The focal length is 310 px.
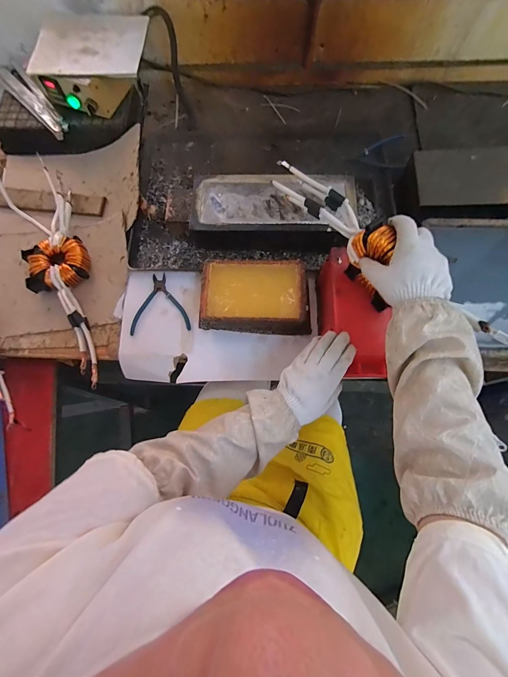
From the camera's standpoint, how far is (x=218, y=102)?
87.2 centimetres

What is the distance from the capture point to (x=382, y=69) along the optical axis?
875 mm

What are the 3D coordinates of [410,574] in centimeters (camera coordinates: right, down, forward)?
(14.0, 21.1, 27.9)

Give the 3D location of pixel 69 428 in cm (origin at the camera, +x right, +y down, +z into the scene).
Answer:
(-63.9, 31.4, 108.8)

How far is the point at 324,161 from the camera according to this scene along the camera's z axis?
2.426ft

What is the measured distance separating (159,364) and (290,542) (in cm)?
43.7

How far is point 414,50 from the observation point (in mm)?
825

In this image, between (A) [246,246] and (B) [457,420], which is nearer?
(B) [457,420]

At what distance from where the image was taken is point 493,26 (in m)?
0.770

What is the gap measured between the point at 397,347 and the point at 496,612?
246 millimetres

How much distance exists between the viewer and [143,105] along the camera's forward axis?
870mm

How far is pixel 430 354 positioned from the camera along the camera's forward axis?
35.7cm

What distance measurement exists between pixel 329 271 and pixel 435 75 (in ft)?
2.520

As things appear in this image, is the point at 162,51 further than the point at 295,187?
Yes

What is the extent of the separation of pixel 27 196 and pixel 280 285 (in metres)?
0.681

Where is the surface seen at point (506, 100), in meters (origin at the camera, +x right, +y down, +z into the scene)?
(0.684, -0.647, 0.849)

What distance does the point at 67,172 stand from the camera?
817 millimetres

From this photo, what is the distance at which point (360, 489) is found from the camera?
4.072 feet

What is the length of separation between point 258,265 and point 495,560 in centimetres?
53.4

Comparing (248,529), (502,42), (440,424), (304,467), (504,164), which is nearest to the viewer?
(248,529)

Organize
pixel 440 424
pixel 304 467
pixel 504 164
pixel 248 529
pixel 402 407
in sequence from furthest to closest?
pixel 504 164 > pixel 304 467 > pixel 402 407 > pixel 440 424 > pixel 248 529

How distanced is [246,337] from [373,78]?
833mm

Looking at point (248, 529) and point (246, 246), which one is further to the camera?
point (246, 246)
